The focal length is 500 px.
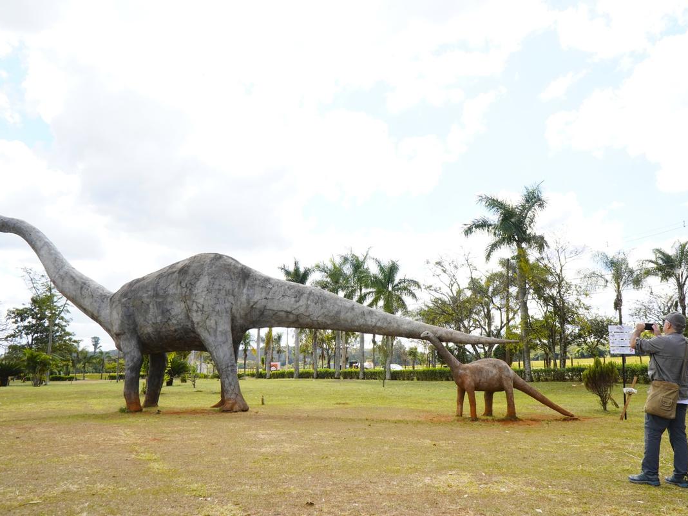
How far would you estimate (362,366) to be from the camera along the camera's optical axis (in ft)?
126

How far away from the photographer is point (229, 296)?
11.6 m

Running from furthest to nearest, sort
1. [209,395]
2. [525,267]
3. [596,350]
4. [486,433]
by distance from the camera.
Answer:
1. [596,350]
2. [525,267]
3. [209,395]
4. [486,433]

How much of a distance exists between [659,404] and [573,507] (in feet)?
4.91

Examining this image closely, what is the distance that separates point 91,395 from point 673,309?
110 ft

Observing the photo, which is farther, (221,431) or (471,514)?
(221,431)

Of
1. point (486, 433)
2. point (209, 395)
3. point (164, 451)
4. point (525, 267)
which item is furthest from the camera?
point (525, 267)

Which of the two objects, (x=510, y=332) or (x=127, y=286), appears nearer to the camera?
(x=127, y=286)

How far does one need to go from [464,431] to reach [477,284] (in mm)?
25258

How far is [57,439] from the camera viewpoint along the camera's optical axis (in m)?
7.60

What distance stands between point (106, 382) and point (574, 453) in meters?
35.6

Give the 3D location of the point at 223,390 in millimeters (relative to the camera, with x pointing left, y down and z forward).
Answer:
(2781, 3079, 11598)

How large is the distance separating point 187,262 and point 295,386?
1566 cm

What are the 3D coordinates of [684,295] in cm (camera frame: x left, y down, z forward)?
(-2275, 251, 3305)

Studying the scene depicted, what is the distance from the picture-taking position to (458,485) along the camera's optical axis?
4.79 metres

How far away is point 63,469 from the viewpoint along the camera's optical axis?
547 centimetres

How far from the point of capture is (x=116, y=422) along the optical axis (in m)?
9.77

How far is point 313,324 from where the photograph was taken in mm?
11494

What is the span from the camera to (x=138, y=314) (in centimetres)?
1202

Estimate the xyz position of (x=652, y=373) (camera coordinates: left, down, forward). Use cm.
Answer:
(-314, 118, 504)

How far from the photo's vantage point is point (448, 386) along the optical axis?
83.6 ft

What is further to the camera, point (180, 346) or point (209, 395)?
point (209, 395)

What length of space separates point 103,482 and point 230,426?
14.0 feet
